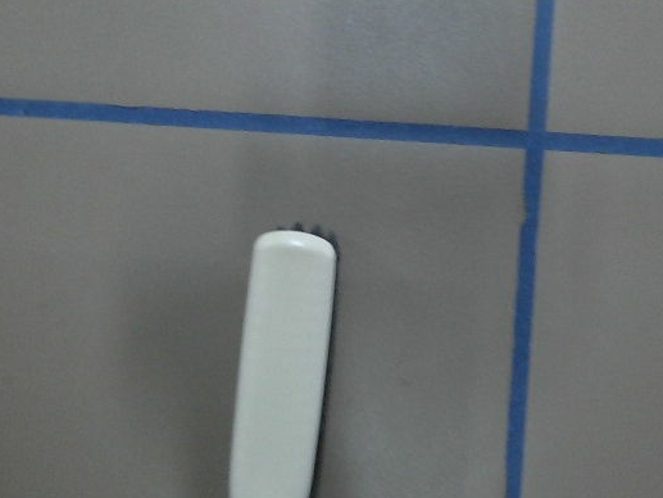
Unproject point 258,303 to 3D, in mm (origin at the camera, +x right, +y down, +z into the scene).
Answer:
(-39, 30, 322)

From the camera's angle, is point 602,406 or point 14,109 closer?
point 602,406

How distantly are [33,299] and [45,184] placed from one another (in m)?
0.068

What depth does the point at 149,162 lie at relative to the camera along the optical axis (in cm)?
34.9

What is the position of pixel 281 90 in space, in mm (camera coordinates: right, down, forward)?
(-29, -91, 345)

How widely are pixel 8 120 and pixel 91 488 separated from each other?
0.727 ft

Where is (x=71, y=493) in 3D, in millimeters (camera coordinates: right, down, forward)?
(-153, 144, 350)

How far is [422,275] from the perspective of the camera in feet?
1.108

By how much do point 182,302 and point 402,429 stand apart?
0.146 m

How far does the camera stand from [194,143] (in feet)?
1.141

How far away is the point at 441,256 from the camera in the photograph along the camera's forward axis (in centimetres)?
33.7

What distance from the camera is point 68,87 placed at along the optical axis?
35.3 cm

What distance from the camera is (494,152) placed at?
0.337m

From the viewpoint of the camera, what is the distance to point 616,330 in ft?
1.085

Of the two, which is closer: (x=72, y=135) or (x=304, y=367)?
(x=304, y=367)

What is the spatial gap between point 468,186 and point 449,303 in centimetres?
6.8

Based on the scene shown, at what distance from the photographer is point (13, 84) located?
13.99 inches

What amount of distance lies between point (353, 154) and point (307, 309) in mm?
94

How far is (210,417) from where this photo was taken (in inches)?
13.57

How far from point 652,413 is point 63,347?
1.125 feet
